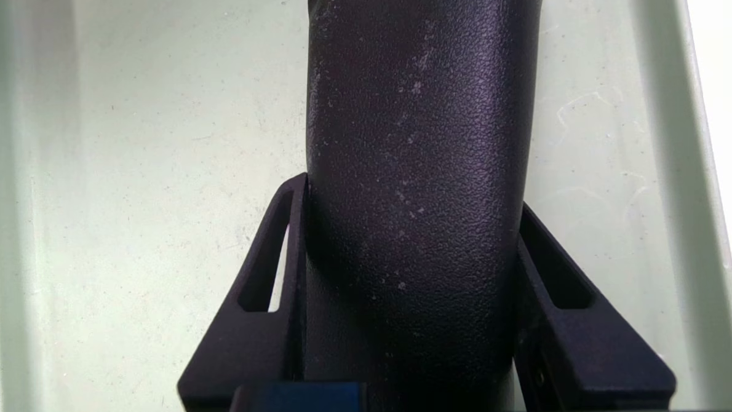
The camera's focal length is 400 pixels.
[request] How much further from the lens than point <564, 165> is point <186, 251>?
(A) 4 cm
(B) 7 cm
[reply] (A)
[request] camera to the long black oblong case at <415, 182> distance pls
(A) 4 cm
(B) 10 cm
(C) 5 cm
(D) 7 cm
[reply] (B)
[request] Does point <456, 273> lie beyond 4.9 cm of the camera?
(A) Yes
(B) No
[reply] (A)
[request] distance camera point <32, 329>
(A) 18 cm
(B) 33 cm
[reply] (A)
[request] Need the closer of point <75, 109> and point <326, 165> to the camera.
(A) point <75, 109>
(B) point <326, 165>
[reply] (B)
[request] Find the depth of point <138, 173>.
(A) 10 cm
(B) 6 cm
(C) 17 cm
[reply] (C)
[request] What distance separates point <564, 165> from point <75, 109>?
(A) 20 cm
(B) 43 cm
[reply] (A)
